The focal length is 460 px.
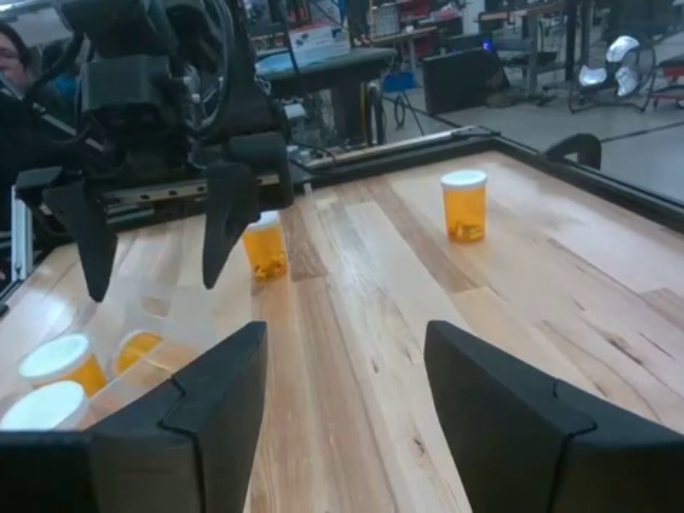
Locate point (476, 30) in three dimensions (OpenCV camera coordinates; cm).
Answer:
(115.6, -195.8, 412.2)

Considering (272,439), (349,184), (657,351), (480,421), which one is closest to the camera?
(480,421)

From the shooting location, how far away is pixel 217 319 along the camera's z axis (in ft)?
1.438

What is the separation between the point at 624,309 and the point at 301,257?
0.312 m

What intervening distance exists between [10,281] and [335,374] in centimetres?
53.2

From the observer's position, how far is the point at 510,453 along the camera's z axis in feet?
0.236

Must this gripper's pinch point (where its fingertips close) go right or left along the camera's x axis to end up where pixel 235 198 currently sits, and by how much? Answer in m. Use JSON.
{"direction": "left", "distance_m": 0.070}

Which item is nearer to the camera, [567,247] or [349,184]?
[567,247]

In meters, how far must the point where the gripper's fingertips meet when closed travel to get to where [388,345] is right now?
0.264

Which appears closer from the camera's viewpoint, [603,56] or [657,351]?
[657,351]

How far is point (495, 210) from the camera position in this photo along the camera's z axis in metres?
0.565

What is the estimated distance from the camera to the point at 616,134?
3307 millimetres

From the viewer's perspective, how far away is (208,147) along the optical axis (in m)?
0.317

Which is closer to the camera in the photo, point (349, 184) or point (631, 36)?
point (349, 184)

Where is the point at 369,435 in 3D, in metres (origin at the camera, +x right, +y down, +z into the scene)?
(0.017, 0.112, 0.291)

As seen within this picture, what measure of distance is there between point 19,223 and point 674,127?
13.039ft

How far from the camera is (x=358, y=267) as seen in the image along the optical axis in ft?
1.607

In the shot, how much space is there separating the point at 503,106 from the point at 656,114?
4.116ft

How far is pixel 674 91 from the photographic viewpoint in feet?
12.139

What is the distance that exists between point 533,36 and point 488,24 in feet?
1.274

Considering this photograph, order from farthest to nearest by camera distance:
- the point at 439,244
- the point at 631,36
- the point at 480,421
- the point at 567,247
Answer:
1. the point at 631,36
2. the point at 439,244
3. the point at 567,247
4. the point at 480,421

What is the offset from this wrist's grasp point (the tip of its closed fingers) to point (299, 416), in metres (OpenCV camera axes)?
(-0.031, 0.089, 0.202)

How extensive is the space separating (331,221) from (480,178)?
0.678 ft

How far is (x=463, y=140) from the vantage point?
2.611 ft

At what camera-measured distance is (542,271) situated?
0.429m

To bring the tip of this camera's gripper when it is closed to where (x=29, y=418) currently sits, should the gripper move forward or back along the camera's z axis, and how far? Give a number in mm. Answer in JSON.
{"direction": "forward", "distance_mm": 123}

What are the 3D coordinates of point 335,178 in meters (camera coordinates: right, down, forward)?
(-0.012, -0.125, 0.752)
